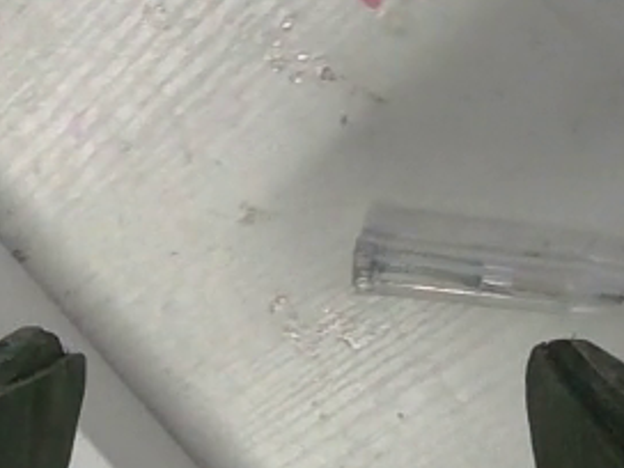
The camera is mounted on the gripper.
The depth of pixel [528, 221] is 0.21 m.
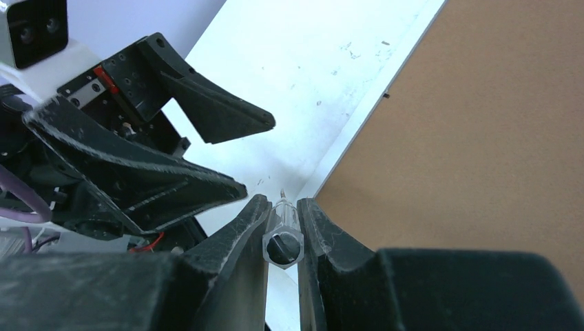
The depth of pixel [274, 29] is 0.49 m.
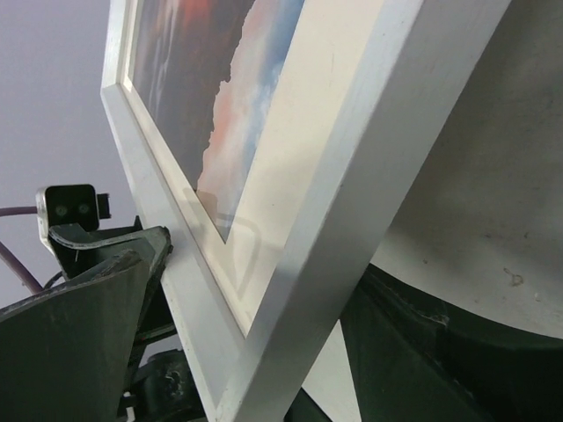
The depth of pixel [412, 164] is 0.09 m.
